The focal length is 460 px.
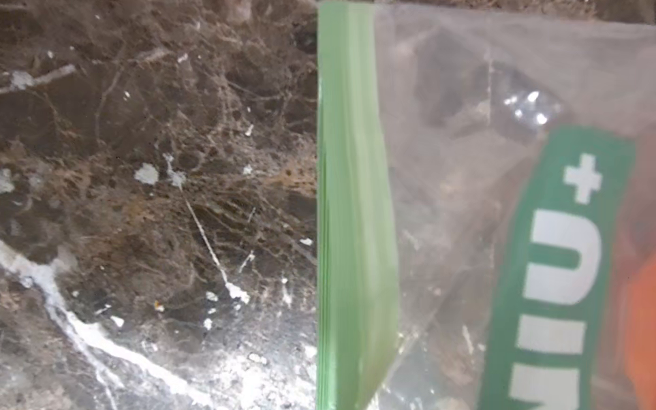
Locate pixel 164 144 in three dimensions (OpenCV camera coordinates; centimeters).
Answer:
(-6.4, -2.1, 18.0)

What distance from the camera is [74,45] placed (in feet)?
0.605

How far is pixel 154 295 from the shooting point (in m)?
0.182

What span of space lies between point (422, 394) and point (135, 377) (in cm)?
11.6

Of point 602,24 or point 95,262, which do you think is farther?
point 95,262

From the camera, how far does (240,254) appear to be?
0.177 metres

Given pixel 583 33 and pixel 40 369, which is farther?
pixel 40 369

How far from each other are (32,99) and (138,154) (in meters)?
0.050

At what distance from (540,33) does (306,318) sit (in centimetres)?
12.7

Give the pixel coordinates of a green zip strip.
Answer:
[350,225]

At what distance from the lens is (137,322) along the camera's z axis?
18.4 cm

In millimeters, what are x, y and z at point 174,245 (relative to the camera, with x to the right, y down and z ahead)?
(-61, 15, 181)

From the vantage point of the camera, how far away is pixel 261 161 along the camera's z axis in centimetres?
17.6

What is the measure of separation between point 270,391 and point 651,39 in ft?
0.591

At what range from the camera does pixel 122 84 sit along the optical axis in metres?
0.182

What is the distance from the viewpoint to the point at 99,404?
0.613 feet

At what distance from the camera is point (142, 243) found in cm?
18.3
